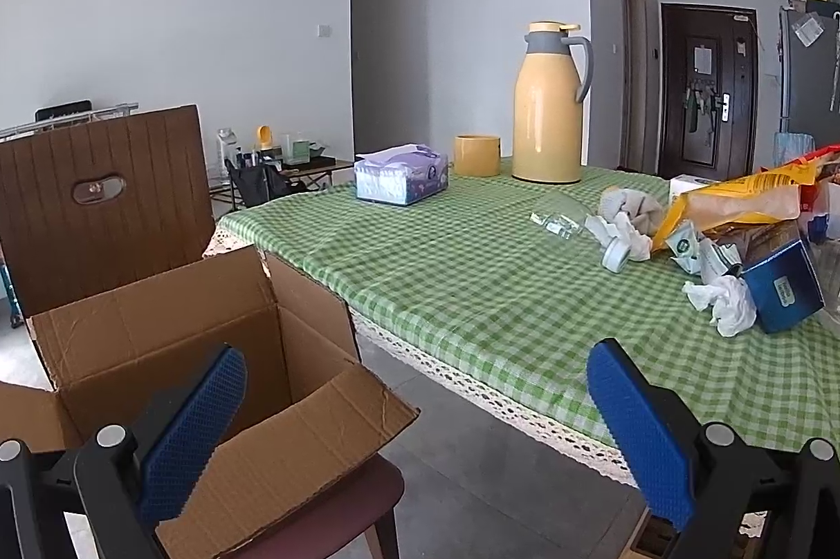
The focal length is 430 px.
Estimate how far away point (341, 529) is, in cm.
38.7
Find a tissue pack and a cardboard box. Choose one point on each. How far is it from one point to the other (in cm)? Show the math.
Tissue pack: pixel (402, 175), depth ≈ 60.3 cm
Cardboard box: pixel (313, 415), depth ≈ 33.4 cm
Gap across the image ≈ 24.4 cm
Depth gap = 60.3 - 33.4 = 26.9 cm
Distance = √(gap across the image² + depth gap²) = √(24.4² + 26.9²) = 36.3 cm
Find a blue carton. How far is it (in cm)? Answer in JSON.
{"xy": [778, 272], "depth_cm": 23.5}
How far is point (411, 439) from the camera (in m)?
1.110
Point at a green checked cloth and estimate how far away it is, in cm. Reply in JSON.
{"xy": [459, 275], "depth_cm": 38.4}
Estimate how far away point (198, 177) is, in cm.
63.5
